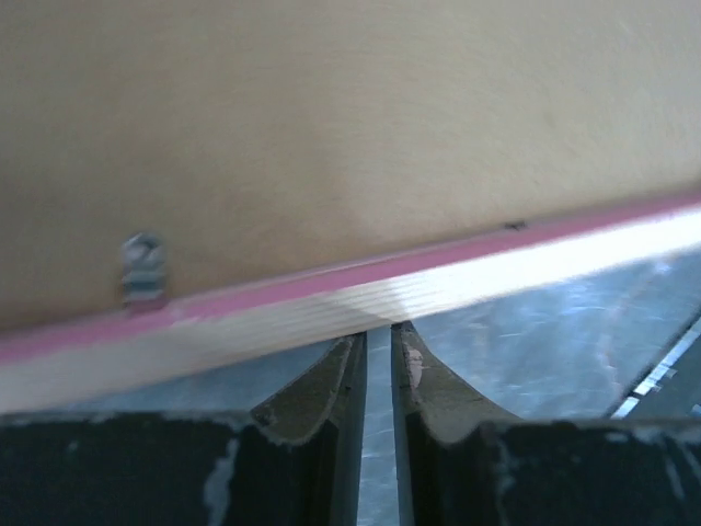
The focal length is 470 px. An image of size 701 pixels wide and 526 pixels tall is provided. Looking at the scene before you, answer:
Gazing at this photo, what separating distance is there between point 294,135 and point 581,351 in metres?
0.150

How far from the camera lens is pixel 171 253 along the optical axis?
0.387ft

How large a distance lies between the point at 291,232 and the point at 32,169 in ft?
0.185

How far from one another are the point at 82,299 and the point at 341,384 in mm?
68

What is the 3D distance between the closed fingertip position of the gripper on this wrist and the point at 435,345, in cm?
2.9

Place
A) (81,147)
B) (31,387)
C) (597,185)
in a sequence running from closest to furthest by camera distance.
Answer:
(81,147) → (31,387) → (597,185)

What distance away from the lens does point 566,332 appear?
0.181 meters

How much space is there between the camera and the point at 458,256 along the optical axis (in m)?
0.138

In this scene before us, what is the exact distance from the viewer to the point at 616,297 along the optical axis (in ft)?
0.587

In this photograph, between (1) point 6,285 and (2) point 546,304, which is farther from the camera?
(2) point 546,304

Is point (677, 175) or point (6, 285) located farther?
point (677, 175)

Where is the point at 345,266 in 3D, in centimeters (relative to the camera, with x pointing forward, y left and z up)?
(13.4, 0.1, -0.1)

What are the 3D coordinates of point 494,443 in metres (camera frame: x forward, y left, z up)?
(0.039, -0.012, -0.015)

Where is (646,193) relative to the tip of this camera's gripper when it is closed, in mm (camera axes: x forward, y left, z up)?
(3, -92, 43)

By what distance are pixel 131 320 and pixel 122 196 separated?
33mm

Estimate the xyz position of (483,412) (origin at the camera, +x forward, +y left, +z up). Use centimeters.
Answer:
(7.5, -2.1, -2.4)

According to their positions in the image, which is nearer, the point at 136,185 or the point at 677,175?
the point at 136,185

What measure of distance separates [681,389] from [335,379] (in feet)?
0.721

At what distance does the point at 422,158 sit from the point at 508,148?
26 mm

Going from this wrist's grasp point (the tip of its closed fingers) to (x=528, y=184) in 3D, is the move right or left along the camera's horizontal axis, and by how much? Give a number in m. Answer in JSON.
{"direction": "right", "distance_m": 0.044}

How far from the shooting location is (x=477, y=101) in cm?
11.9

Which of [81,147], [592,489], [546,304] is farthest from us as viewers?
[546,304]

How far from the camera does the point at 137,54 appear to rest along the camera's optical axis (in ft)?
0.311

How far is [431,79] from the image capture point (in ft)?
0.370

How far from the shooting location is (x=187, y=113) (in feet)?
0.337

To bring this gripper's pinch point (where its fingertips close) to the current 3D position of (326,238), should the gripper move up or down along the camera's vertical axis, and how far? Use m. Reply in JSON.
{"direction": "up", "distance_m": 0.026}

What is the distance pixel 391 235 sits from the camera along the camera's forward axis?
13.2cm
